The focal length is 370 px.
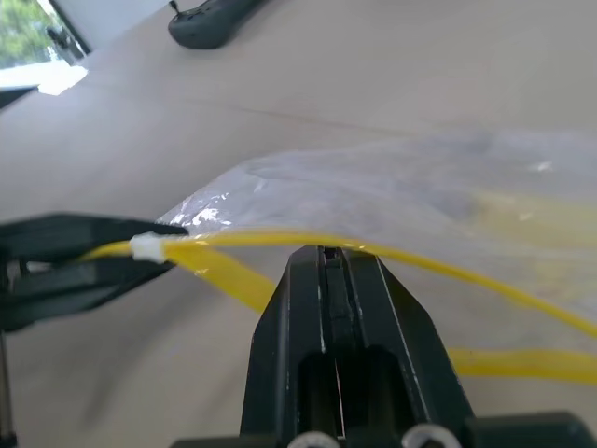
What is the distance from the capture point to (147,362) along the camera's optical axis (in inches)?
6.66

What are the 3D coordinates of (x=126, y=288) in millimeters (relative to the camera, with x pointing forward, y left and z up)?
(148, 67, -27)

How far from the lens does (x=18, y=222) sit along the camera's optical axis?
15.0 cm

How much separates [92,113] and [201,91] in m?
0.15

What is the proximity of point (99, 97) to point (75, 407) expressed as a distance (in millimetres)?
426

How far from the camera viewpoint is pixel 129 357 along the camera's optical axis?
173 millimetres

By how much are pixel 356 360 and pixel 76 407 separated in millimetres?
162

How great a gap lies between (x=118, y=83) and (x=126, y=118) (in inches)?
5.04

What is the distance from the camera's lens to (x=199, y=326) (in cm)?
17.4

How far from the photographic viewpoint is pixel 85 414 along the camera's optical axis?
162mm

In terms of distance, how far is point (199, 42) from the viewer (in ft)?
1.51

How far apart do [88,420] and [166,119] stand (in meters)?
0.28

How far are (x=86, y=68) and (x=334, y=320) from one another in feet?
2.20

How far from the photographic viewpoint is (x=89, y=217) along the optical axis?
0.490 feet

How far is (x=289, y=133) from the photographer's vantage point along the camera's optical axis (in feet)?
0.92

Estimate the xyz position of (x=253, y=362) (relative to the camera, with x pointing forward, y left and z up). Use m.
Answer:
(0.062, 0.007, -0.024)

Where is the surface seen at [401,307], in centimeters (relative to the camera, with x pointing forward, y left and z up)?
(6.6, -2.0, -1.6)

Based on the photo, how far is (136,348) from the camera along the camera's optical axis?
0.17m
